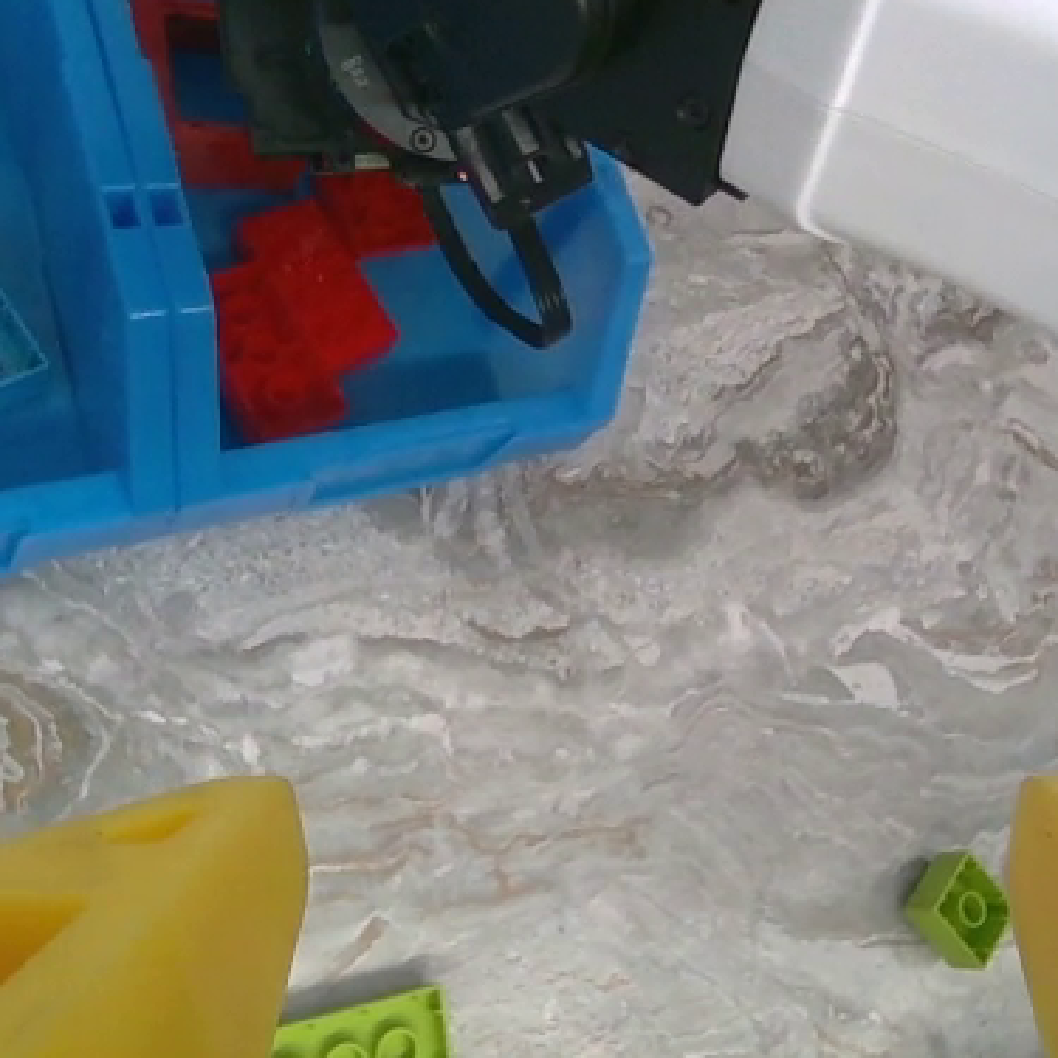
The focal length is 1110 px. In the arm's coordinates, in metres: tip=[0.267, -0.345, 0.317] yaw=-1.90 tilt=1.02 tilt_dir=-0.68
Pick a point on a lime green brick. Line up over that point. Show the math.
Lime green brick: pixel (359, 1050)
Going straight down, the gripper lands at: (176, 949)
Error right in the image ~ 0.055 m
Error up in the image ~ -0.027 m
Image right, in the arm's axes = (cos(yaw), sin(yaw)) = (cos(-1.90), sin(-1.90)) = (-0.323, -0.946)
Image up, in the arm's axes = (-sin(yaw), cos(yaw)) = (0.946, -0.323)
Move = error right * image right + error up * image up = 0.055 * (-0.323, -0.946) + (-0.027) * (0.946, -0.323) = (-0.043, -0.043) m
Target = tip + move = (0.267, -0.345) + (-0.043, -0.043) = (0.224, -0.388) m
Distance to move = sqrt((-0.043)**2 + (-0.043)**2) = 0.061 m
Lined up before moving (within 0.02 m)? 0.061 >= 0.02, so no
